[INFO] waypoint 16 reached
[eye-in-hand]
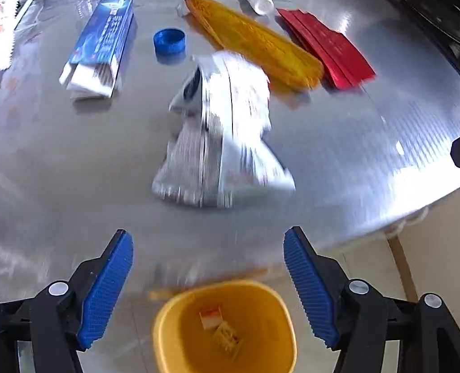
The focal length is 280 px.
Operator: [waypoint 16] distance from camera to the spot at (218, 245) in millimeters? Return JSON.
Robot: {"result_mm": 168}
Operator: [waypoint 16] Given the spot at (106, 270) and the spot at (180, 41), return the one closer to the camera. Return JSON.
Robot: {"result": "spot at (106, 270)"}
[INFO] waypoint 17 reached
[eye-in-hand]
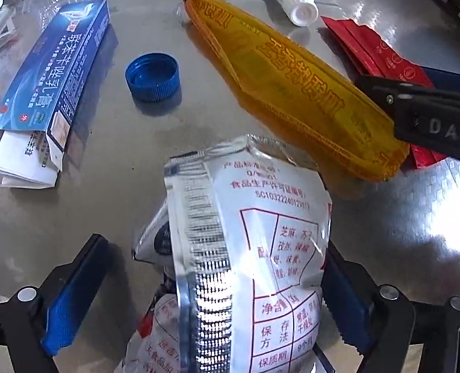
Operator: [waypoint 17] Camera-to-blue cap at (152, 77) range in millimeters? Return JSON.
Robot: {"result_mm": 154}
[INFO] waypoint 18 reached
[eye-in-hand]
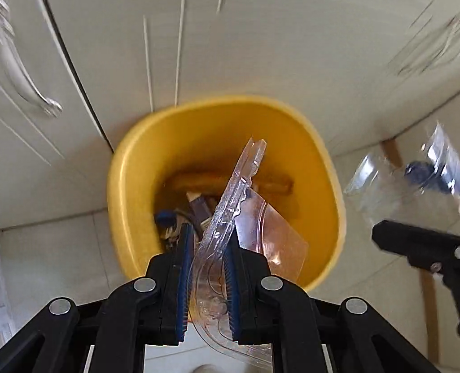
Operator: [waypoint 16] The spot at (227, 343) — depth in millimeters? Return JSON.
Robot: {"result_mm": 547}
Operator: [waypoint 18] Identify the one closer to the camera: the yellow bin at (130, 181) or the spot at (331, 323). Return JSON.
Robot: {"result": "spot at (331, 323)"}
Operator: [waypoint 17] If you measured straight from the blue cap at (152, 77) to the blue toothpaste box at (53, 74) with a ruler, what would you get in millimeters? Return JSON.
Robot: {"result_mm": 62}
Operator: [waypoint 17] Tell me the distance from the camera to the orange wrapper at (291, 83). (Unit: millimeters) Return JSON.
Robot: {"result_mm": 151}
